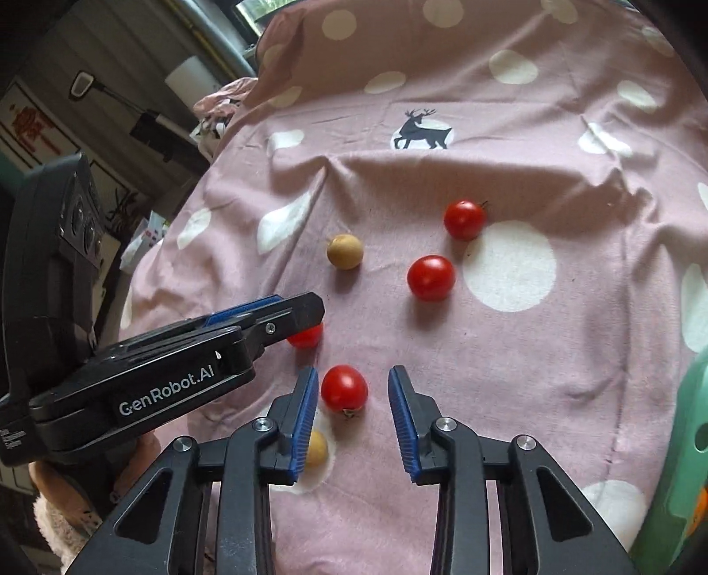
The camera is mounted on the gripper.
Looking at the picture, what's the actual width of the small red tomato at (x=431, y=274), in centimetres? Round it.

3

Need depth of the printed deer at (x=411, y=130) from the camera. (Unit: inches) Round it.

10

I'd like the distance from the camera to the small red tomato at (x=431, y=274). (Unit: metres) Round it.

0.16

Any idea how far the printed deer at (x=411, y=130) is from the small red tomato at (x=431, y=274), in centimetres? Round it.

19

